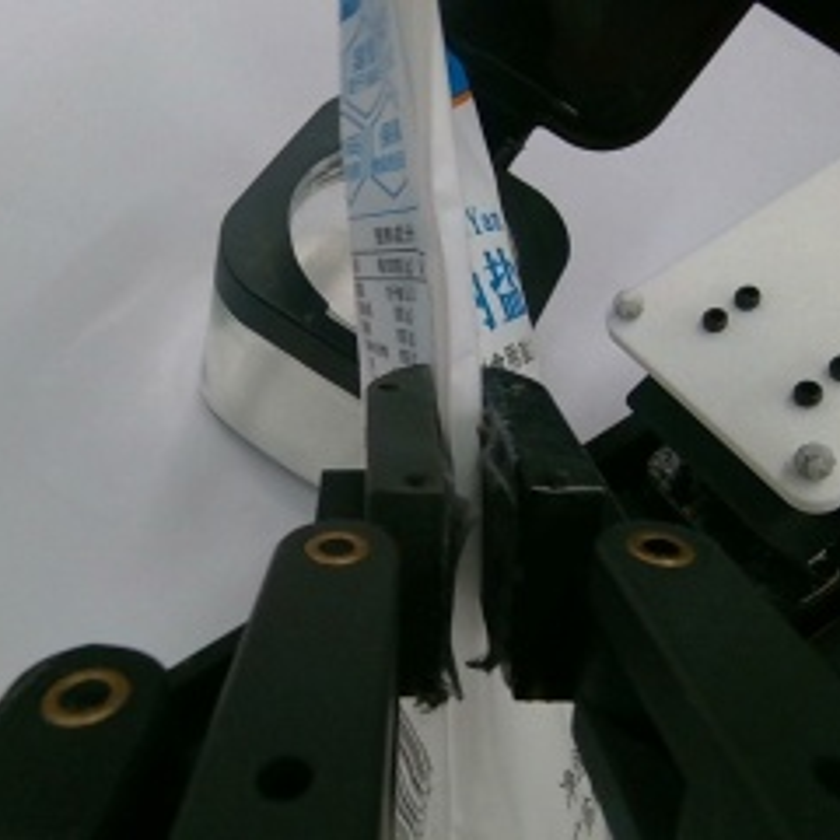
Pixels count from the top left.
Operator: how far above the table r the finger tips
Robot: Approximately 126 millimetres
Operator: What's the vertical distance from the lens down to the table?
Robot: Approximately 223 millimetres
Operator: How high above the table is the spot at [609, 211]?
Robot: Approximately 0 millimetres
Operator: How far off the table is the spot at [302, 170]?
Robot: Approximately 82 millimetres
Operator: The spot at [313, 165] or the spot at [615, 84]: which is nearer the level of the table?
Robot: The spot at [313, 165]
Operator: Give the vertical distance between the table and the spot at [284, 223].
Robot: Approximately 81 millimetres
